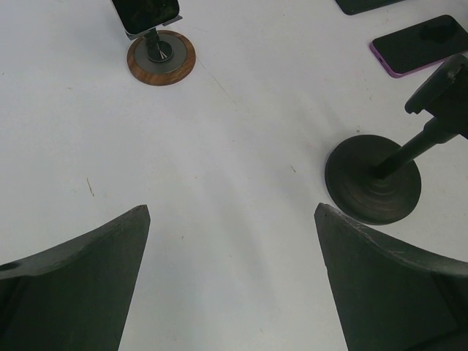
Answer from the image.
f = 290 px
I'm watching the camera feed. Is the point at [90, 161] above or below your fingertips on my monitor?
above
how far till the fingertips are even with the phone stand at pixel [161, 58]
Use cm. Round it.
28
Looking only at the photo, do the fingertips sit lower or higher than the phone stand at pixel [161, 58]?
lower
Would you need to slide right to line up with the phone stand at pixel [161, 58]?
no
